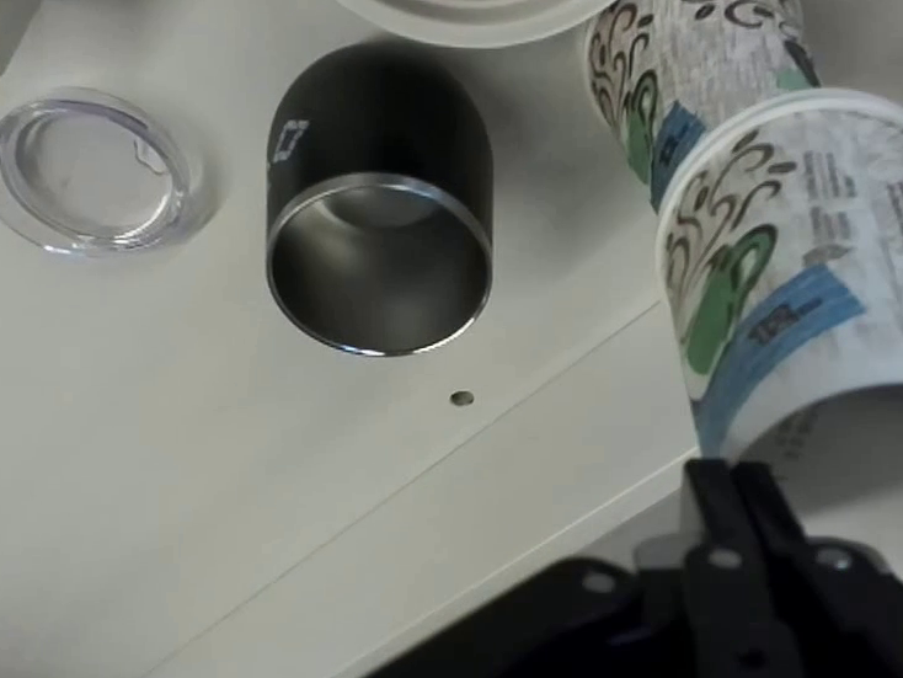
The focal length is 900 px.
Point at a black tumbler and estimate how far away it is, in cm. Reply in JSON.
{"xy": [381, 119], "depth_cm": 32.0}
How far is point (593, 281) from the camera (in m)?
0.488
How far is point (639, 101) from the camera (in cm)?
30.9
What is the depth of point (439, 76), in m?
0.363
